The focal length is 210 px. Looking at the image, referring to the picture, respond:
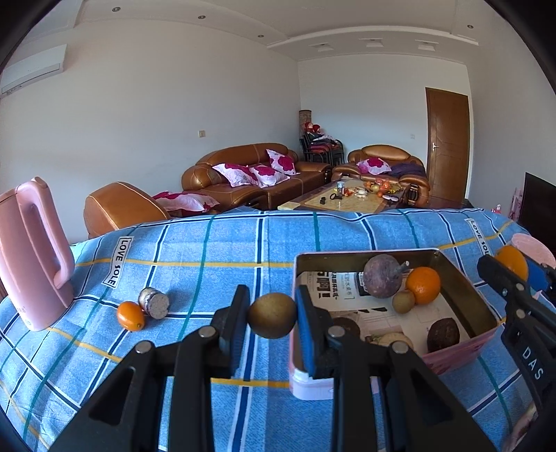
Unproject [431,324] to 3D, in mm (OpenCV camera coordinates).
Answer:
(174, 95, 170)

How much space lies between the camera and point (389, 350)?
2.46 inches

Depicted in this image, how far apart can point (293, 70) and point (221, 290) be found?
4804mm

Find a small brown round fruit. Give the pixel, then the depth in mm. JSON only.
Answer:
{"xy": [272, 315], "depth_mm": 98}

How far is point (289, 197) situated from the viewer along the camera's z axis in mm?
2407

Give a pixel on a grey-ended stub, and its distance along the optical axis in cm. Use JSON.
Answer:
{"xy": [154, 303], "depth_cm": 20.9}

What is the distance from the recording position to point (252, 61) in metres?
2.614

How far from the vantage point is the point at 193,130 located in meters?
2.262

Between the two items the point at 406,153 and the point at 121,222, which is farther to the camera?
the point at 406,153

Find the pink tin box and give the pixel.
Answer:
[462, 346]

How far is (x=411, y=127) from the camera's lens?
290.4 centimetres

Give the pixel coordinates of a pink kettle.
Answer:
[31,257]

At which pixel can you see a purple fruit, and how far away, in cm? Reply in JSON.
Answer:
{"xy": [381, 276], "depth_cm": 20.3}

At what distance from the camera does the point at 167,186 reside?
2.192 metres

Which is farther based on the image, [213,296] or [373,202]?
[373,202]

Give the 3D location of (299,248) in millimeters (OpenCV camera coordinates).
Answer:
(37, 15, 284)

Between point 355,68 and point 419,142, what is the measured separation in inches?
75.13

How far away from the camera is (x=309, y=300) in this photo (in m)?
0.100

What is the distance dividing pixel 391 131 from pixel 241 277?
13.748ft

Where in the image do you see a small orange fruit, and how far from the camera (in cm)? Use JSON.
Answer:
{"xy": [130, 315], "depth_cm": 19.0}

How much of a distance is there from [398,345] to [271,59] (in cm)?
436.5

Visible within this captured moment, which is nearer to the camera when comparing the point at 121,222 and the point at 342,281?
the point at 342,281

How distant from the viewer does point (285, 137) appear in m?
3.690
